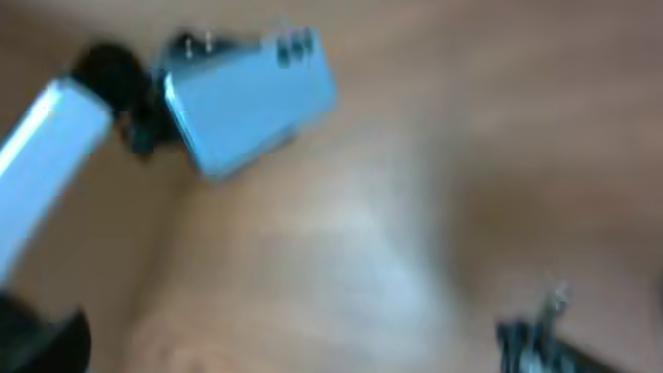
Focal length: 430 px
sensor-to-point at <250, 360> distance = 62.8 cm
farther from camera (the point at <602, 98> vs the point at <338, 311>) = the point at <338, 311>
the point at <48, 74> ↔ the point at <424, 333> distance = 96.9 cm
